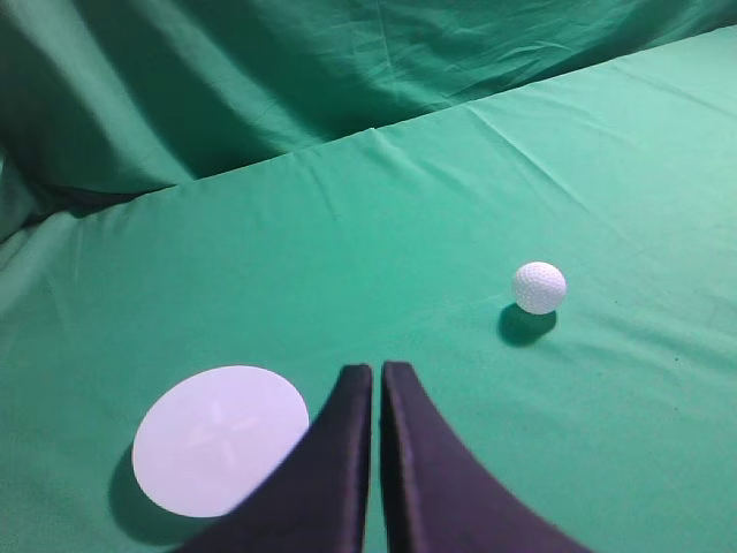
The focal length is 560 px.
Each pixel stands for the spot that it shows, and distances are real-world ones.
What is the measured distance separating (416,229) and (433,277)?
7.5 cm

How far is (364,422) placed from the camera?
3.65 inches

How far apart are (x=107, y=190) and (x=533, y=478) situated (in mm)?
550

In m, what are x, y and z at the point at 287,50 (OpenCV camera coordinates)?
(-0.094, -0.238, 0.641)

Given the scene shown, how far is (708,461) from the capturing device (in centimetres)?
33.5

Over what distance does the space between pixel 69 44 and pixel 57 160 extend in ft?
0.435

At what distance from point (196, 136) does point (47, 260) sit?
209mm

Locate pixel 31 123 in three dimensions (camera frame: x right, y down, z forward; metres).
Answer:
(-0.346, -0.140, 0.581)

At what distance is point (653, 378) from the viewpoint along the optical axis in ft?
1.267

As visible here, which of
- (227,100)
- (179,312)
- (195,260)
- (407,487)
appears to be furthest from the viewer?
(227,100)

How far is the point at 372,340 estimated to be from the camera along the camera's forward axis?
450 millimetres

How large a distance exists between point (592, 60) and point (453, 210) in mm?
401

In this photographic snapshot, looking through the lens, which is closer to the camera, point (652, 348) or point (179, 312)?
point (652, 348)

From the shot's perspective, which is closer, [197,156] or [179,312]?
[179,312]

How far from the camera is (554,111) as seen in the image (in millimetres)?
710

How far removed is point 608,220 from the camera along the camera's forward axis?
0.528 metres

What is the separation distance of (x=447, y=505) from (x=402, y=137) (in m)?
0.663

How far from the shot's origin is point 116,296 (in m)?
0.538

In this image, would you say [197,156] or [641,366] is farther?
[197,156]

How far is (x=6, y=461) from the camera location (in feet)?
1.318

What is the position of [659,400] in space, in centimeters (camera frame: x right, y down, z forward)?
(18.9, 9.1, 37.3)

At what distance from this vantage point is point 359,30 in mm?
661

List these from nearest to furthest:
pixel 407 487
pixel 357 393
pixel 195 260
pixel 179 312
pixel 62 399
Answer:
pixel 407 487 → pixel 357 393 → pixel 62 399 → pixel 179 312 → pixel 195 260
